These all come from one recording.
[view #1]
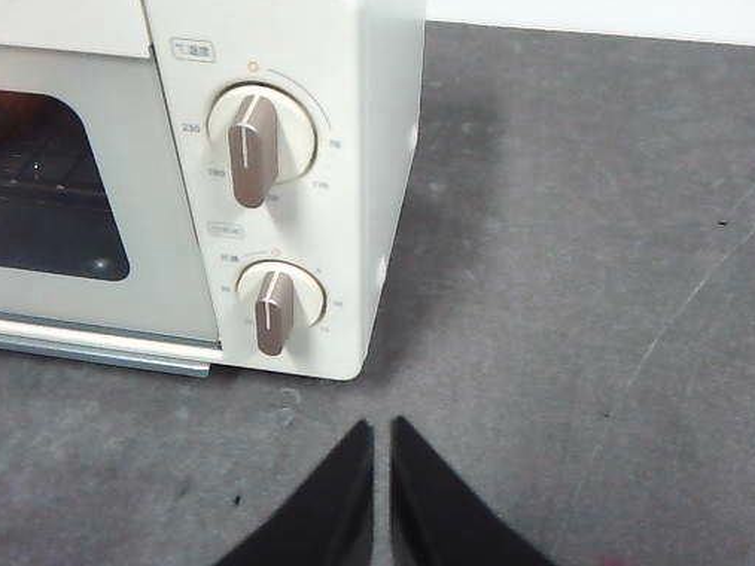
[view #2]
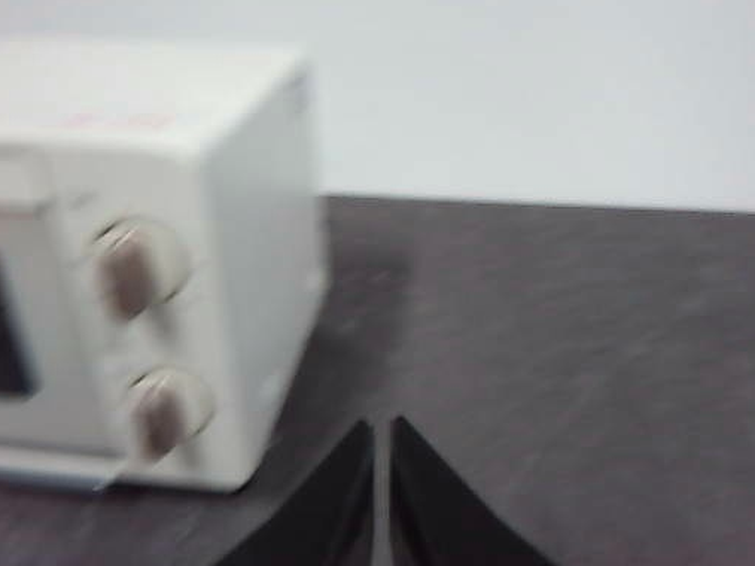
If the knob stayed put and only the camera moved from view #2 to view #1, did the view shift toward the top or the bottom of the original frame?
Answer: the bottom
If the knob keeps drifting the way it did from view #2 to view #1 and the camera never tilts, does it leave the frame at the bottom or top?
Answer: top
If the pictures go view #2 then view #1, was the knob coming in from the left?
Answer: yes
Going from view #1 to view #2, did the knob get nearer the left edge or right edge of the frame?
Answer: left edge
